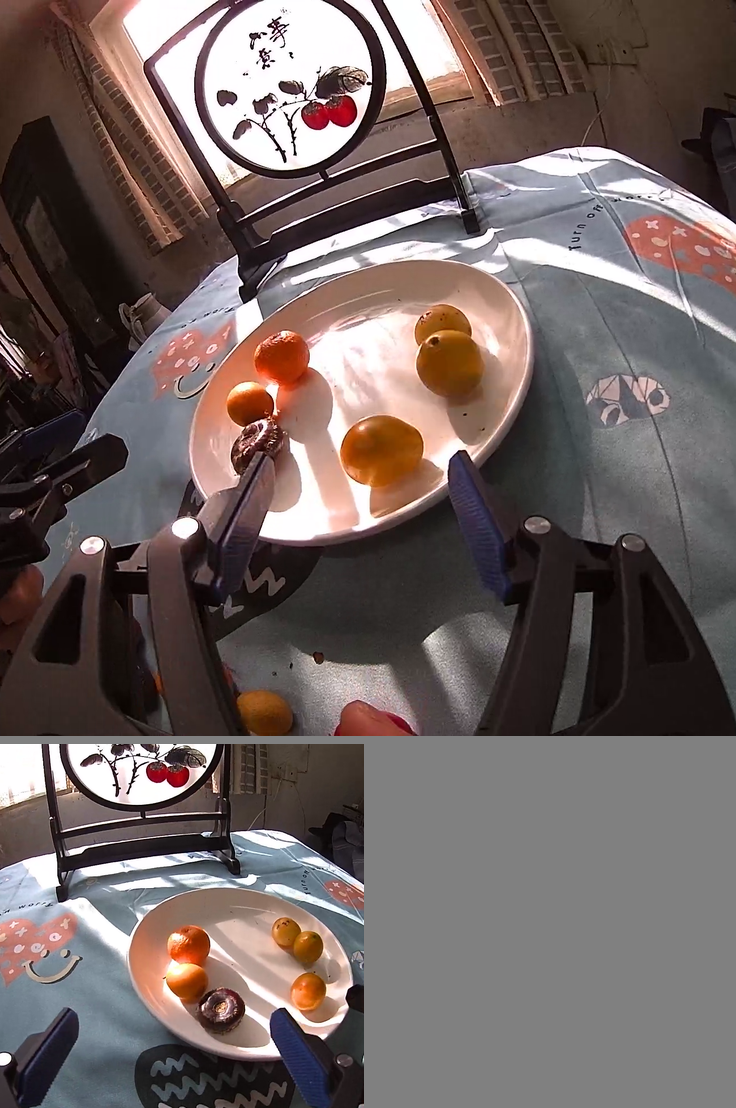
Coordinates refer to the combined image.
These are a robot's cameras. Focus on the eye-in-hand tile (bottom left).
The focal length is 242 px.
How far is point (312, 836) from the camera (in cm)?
109.3
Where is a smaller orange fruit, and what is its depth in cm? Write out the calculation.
Location: (186, 981)
Opposite edges: (165, 976), (205, 990)
Span in pixels = √((205 - 165)² + (990 - 976)²) = 42 px
Real span ≈ 4.0 cm
Depth = focal length · real span / span in pixels = 242 · 4.0 / 42 = 23.0 cm
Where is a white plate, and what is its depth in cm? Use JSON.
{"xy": [335, 943], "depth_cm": 25.5}
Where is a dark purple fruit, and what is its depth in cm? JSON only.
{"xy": [221, 1012], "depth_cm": 19.8}
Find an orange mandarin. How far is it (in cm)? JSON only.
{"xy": [188, 944], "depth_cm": 24.3}
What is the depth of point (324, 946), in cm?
26.9
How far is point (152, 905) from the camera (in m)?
0.372
